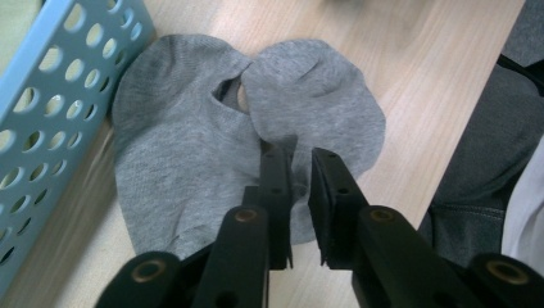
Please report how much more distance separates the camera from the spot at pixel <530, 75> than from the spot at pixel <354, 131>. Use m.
0.178m
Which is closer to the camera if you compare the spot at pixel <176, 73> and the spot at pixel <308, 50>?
the spot at pixel <176, 73>
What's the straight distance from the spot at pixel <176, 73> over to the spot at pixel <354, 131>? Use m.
0.098m
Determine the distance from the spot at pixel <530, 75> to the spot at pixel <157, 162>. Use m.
0.422m
